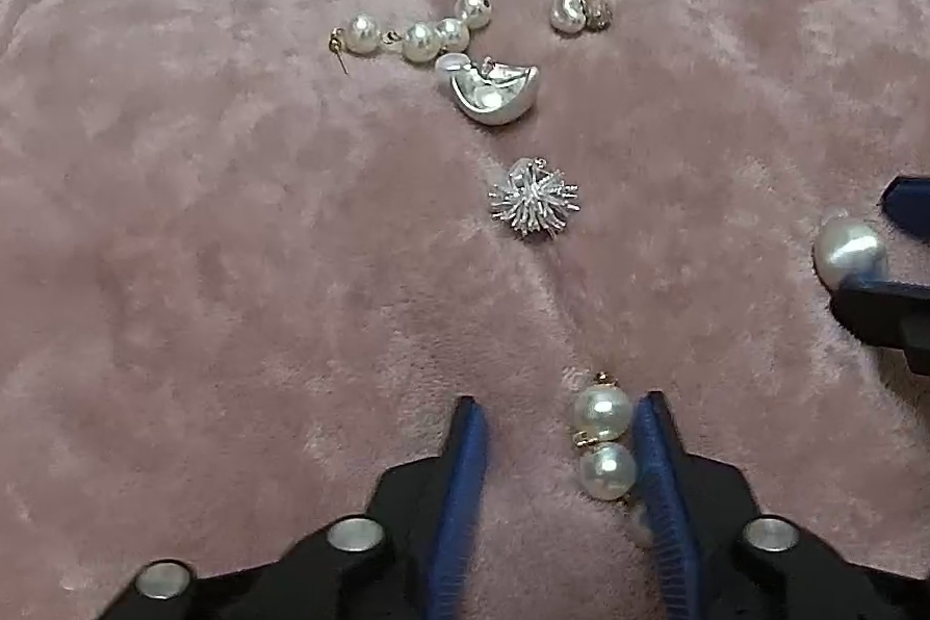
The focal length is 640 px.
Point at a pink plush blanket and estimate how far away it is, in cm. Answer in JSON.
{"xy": [130, 187], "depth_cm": 12.8}
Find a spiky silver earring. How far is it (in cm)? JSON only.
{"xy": [536, 203], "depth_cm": 14.8}
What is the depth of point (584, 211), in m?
0.150
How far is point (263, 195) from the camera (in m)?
0.133
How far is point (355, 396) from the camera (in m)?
0.112
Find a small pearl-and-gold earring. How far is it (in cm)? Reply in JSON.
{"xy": [579, 10], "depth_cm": 18.5}
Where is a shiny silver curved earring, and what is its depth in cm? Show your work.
Location: (496, 91)
Opposite edges: (448, 85), (535, 101)
Apparent size = √((535 − 448)² + (101 − 85)²) = 88 px
True size ≈ 2.4 cm
Depth = focal length × true size / apparent size = 640 × 2.4 / 88 = 17.5 cm
